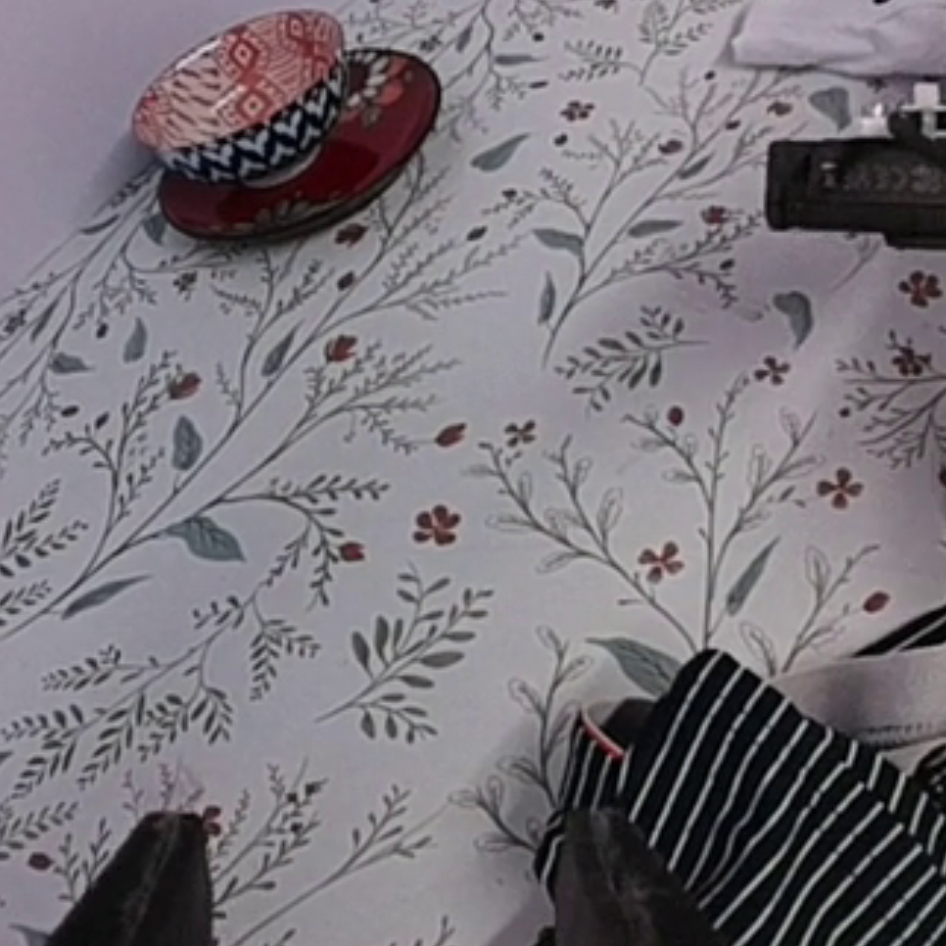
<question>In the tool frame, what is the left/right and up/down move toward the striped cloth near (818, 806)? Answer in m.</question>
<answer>right 0.095m, down 0.086m</answer>
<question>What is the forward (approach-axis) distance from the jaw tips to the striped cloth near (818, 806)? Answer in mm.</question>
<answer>68mm</answer>
